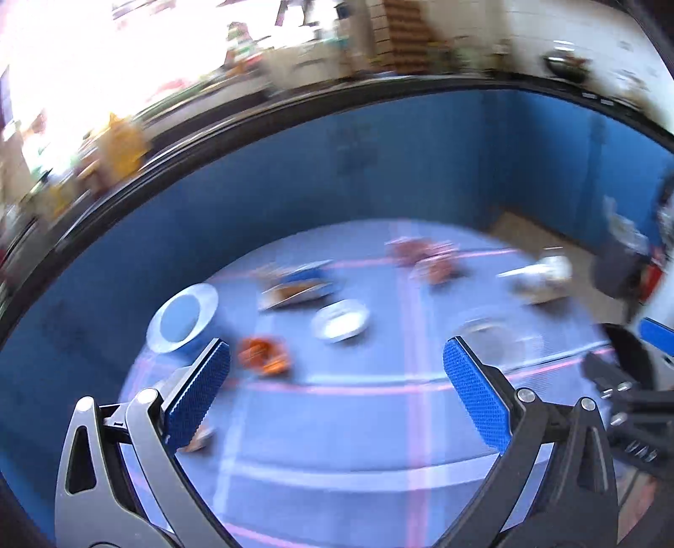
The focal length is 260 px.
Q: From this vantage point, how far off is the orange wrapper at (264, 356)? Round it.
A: 0.24m
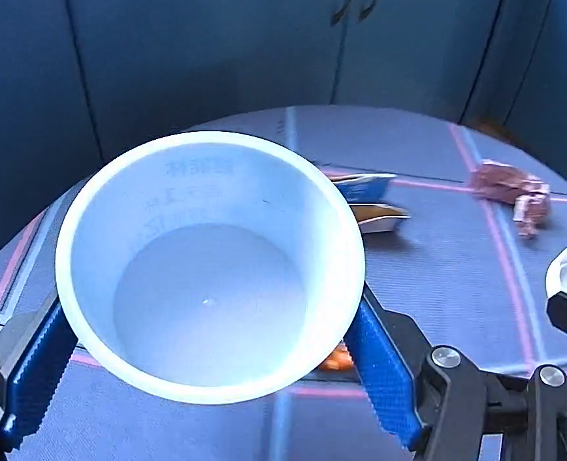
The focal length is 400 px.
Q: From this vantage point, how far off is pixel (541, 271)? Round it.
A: 0.26m
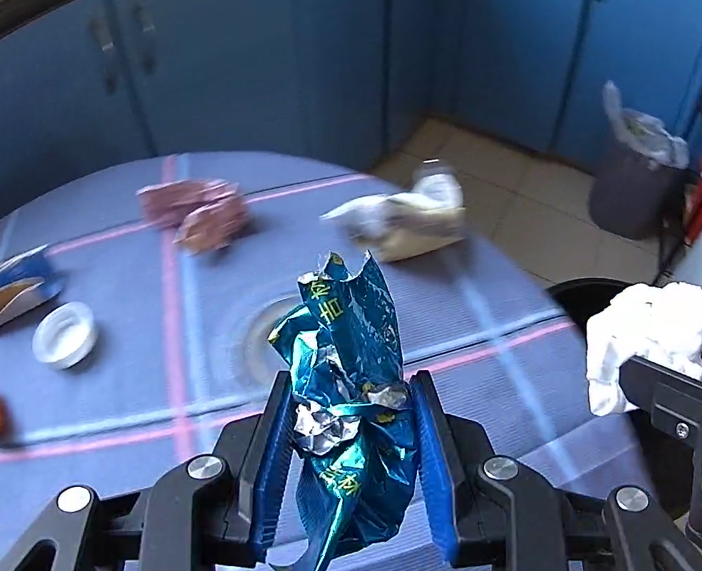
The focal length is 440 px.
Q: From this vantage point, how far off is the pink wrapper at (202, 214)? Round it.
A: 0.27m
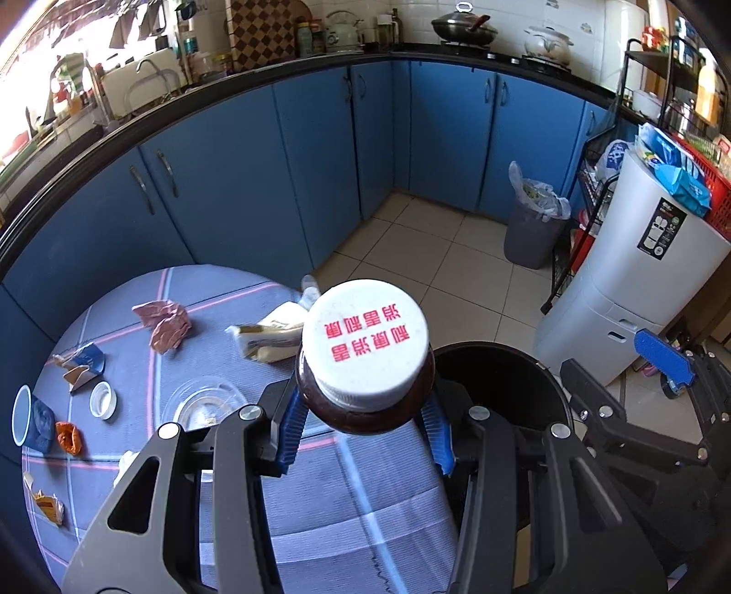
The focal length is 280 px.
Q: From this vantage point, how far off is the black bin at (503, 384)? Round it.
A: 0.32m
